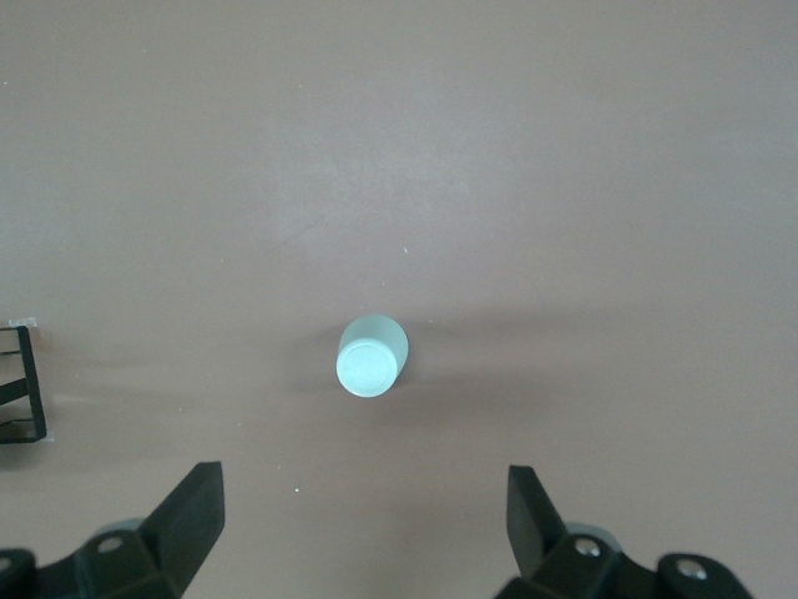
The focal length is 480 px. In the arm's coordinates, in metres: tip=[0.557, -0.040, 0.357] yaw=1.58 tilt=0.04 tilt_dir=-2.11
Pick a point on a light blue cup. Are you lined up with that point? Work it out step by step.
Light blue cup: pixel (372, 348)
Where the gripper would land: (400, 325)
Offset right in the picture ≈ -0.022 m
Offset up in the picture ≈ -0.009 m
Picture right, in the arm's axes = (cos(yaw), sin(yaw)) = (cos(1.58), sin(1.58)) = (-0.009, 1.000)
Picture up, in the arm's axes = (-sin(yaw), cos(yaw)) = (-1.000, -0.009)
Move = offset right × picture right + offset up × picture up = -0.022 × (-0.009, 1.000) + (-0.009) × (-1.000, -0.009) = (0.009, -0.022) m
Goal = tip + move = (0.557, -0.040) + (0.009, -0.022) = (0.566, -0.062) m
Length of the move = √(0.009² + (-0.022)²) = 0.024 m
Lined up (within 0.02 m)? 0.024 ≥ 0.02, so no
